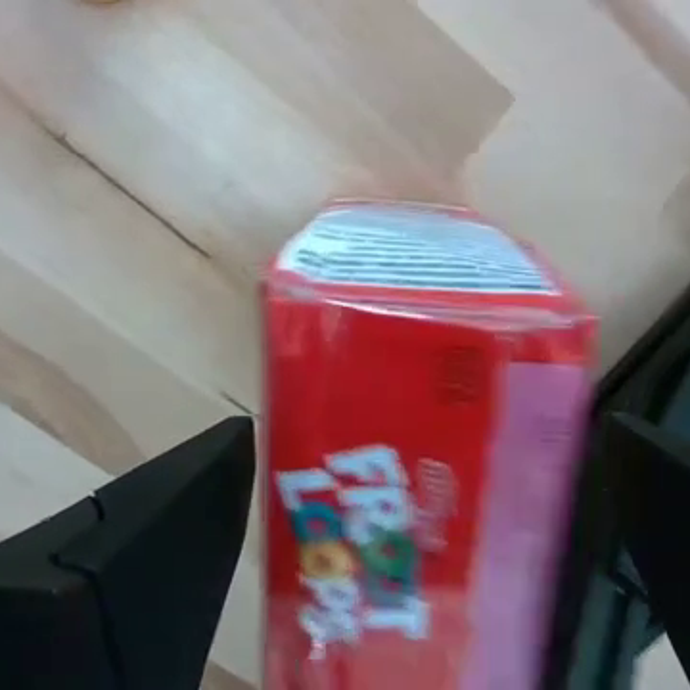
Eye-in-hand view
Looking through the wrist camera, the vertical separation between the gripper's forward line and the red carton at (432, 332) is 3.1 cm up.
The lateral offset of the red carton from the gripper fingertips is 0.5 cm left.
